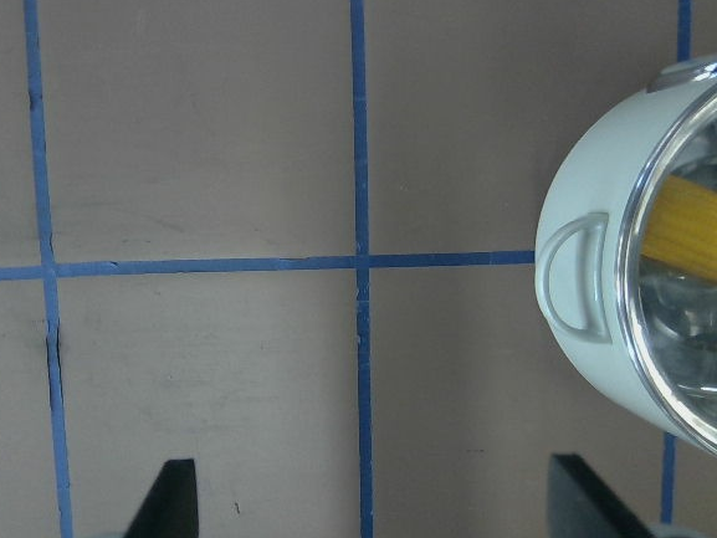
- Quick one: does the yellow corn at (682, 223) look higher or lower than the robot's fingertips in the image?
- The yellow corn at (682, 223) is higher in the image.
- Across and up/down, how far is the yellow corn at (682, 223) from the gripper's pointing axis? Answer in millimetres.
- Shift 203 millimetres right and 62 millimetres up.
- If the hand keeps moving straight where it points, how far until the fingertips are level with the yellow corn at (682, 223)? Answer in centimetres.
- The yellow corn at (682, 223): 18.9 centimetres.
